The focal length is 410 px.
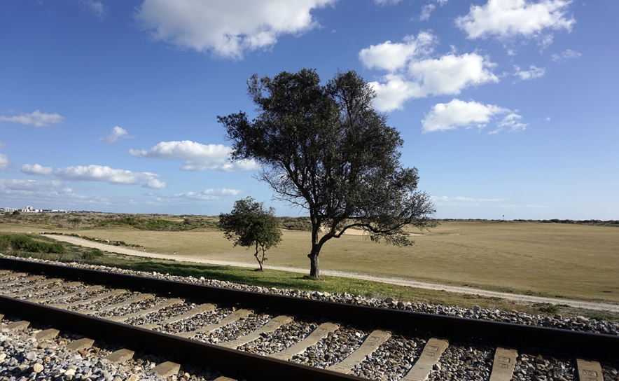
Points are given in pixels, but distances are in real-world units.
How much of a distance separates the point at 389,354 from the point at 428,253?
41.4 metres

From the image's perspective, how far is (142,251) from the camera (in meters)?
39.9

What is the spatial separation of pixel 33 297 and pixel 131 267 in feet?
33.9

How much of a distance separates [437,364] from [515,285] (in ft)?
79.6

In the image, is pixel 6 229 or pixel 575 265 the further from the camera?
pixel 6 229

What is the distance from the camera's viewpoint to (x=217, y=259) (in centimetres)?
3766

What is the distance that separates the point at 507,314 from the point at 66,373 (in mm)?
8458

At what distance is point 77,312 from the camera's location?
9.12m

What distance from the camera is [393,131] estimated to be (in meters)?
19.4

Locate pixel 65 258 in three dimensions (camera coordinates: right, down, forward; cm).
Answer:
(-1262, 353, 2114)

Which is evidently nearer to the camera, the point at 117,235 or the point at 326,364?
the point at 326,364

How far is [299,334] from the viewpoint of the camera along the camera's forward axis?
7.41 meters

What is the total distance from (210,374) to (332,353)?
76.1 inches

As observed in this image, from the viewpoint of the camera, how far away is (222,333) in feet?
24.8

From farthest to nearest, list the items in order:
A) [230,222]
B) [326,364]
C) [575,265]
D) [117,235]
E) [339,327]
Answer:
[117,235]
[575,265]
[230,222]
[339,327]
[326,364]

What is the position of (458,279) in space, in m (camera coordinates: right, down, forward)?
(10.79, 6.39, 29.50)

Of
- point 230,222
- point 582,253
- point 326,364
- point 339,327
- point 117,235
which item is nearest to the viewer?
point 326,364

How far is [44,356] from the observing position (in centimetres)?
619

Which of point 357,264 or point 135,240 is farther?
point 135,240

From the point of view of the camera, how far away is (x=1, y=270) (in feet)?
49.6

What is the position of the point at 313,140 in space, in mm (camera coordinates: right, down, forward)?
(183, -2379, 19422)

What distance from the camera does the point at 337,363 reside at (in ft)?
19.9

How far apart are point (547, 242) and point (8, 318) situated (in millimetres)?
67072
